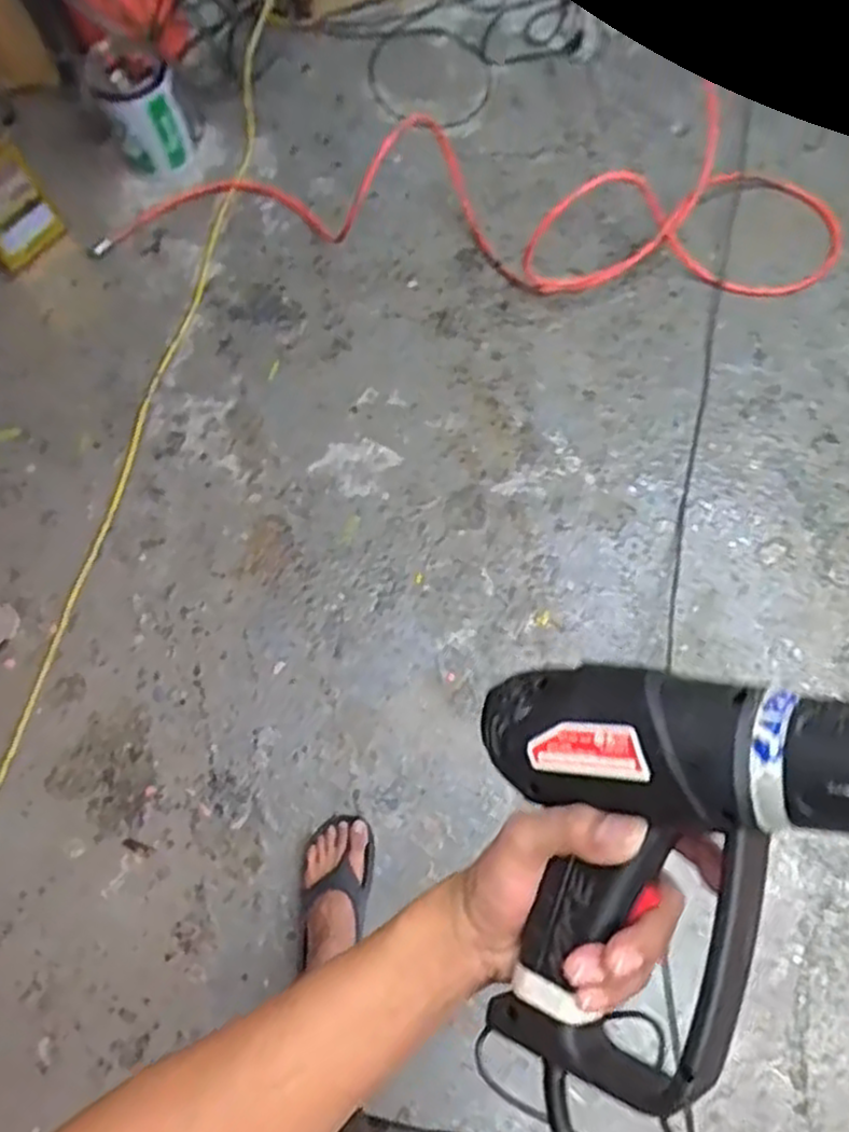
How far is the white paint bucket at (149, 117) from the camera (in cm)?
156.6
